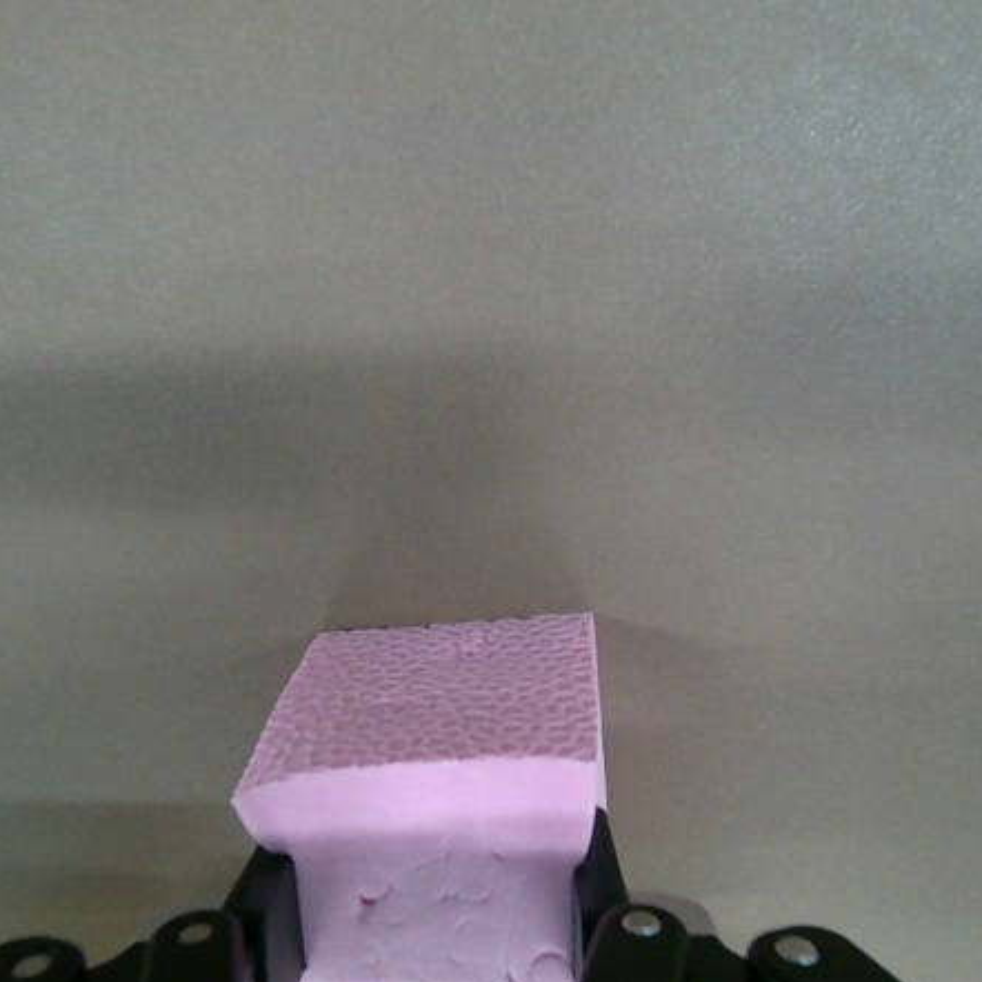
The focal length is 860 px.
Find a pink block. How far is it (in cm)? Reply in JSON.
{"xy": [425, 776], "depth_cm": 13.0}
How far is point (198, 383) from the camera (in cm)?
17.6
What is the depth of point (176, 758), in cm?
20.2
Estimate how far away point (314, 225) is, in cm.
16.5
